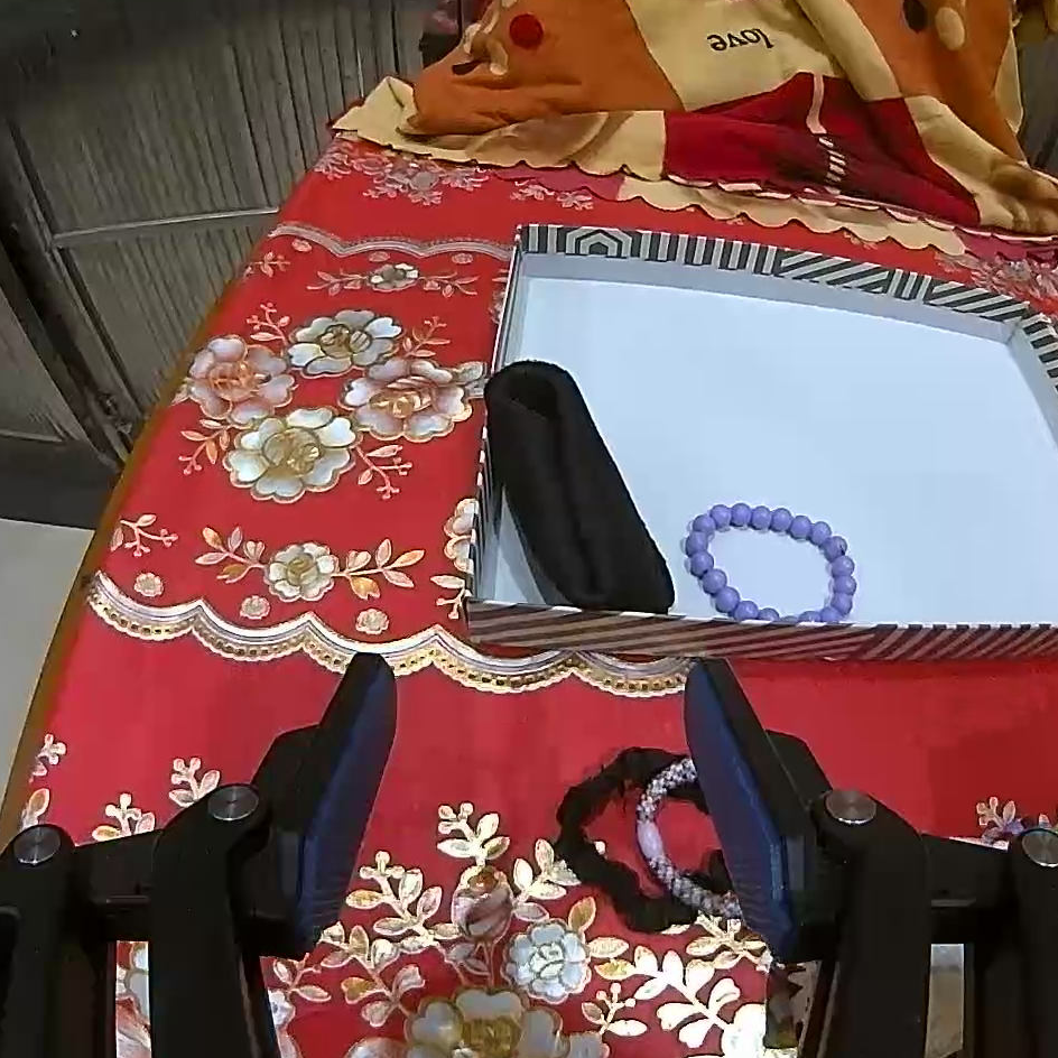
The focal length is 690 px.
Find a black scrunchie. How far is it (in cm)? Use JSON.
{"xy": [636, 767], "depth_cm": 21.6}
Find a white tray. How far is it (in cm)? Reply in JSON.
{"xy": [922, 413], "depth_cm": 33.0}
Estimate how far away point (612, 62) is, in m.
0.46
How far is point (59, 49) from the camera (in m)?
0.59
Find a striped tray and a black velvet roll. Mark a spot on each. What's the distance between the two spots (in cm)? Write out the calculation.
Striped tray: pixel (648, 433), depth: about 31.4 cm
Black velvet roll: pixel (560, 483), depth: about 24.2 cm
Gap across the image: about 5.0 cm
Depth gap = 31.4 - 24.2 = 7.2 cm
Distance = sqrt(gap across the image^2 + depth gap^2) = sqrt(5.0^2 + 7.2^2) = 8.8 cm
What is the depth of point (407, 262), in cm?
39.4
